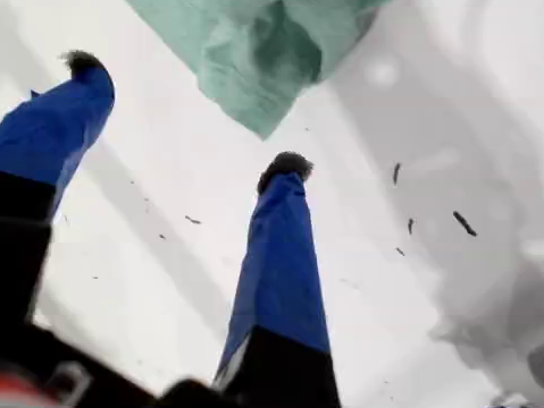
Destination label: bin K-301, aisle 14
Question: Which is further off, the spot at pixel 508,372 or the point at 274,2? Answer in a sentence.
Answer: From the camera's viewpoint, the farther of the spot at pixel 508,372 and the point at 274,2 is the spot at pixel 508,372.

Question: Check if the spot at pixel 326,57 is closer to camera than the spot at pixel 336,209. Yes or no?
Answer: yes

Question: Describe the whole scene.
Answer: A gripper with two fingers wrapped in blue material and dark tips is held over a glossy white surface. A piece of pale green fabric lies at the top of the view. Small dark scraps are scattered on the surface, along with soft grey shadows.

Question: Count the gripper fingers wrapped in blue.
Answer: There are two blue-wrapped fingers.

Question: How far apart are the spot at pixel 470,50 and the point at 274,2 in real space, point to point? Answer in a sentence.
Answer: In the real scene, the spot at pixel 470,50 and the point at 274,2 are separated by 86 millimeters, point to point.

Question: Has the spot at pixel 336,243 got more than 650 millimeters of space between it and the camera? Yes or no?
Answer: no

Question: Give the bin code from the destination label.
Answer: K-301

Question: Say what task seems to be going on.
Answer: Probably handling a cloth

